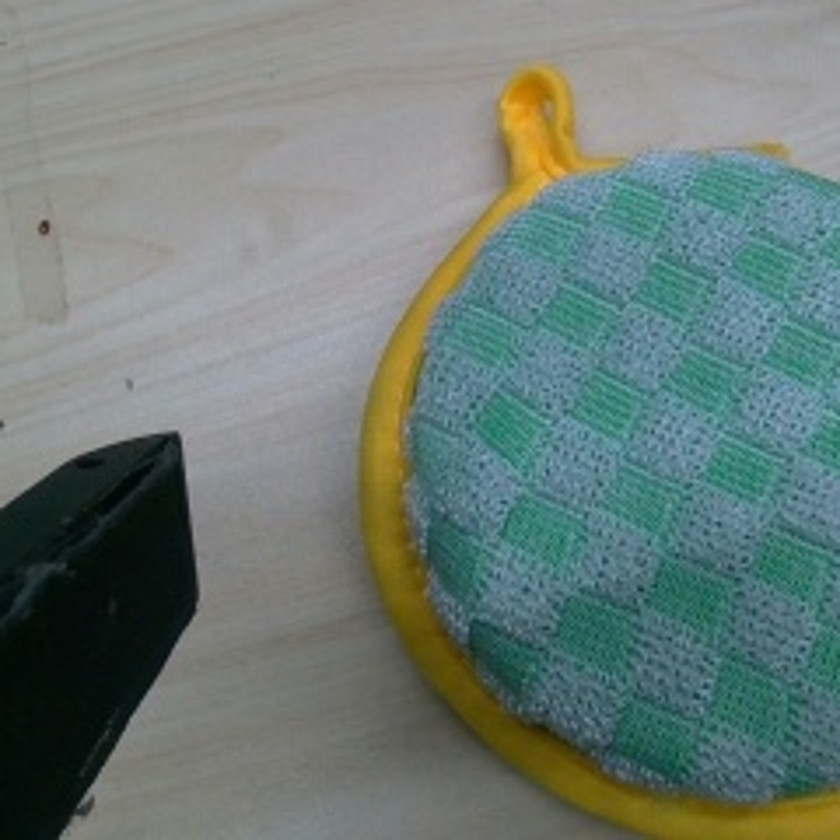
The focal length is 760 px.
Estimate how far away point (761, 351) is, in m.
0.131
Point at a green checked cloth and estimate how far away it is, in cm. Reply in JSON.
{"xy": [719, 358], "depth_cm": 13.1}
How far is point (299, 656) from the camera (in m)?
0.142
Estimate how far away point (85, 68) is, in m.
0.177
